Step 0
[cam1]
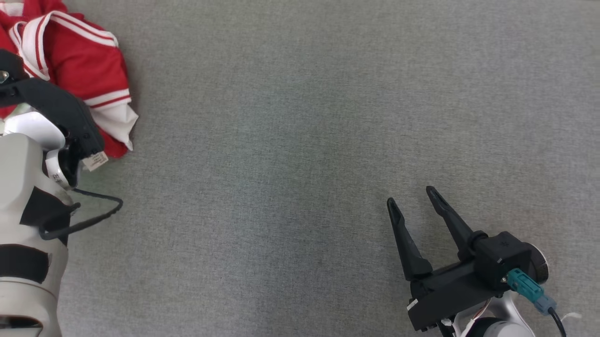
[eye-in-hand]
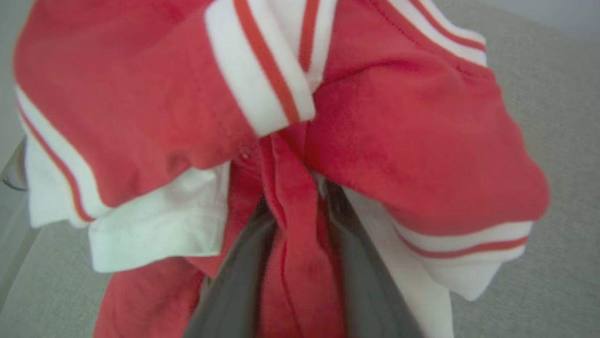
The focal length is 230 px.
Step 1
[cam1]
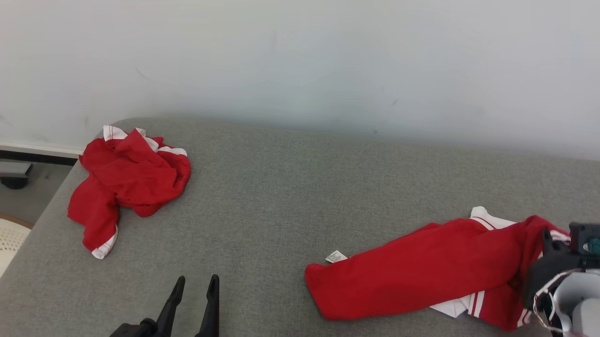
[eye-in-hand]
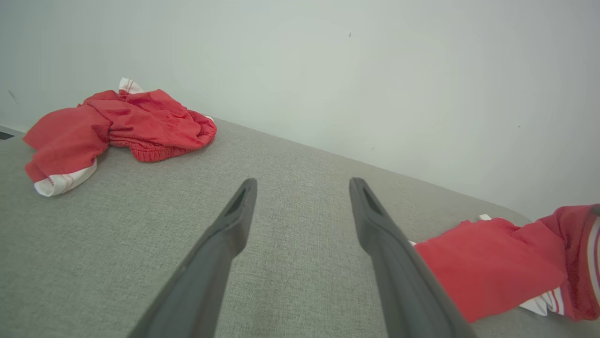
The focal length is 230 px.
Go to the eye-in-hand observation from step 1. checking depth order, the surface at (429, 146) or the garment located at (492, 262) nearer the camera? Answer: garment located at (492, 262)
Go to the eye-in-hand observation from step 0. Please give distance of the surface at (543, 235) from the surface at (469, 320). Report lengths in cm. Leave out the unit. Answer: 6.6
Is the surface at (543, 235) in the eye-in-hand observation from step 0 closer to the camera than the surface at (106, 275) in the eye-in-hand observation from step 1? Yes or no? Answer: yes
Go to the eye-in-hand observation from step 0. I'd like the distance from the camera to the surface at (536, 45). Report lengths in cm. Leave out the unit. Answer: 16.7
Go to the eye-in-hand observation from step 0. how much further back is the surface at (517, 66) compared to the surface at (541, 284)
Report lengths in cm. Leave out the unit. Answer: 4.3
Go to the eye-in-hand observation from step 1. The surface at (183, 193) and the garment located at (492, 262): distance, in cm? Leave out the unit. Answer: 35.5
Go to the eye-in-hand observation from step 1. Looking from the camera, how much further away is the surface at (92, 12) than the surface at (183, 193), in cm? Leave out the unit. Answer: 26.4
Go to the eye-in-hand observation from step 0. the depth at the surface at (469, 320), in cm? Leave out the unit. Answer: 11.3
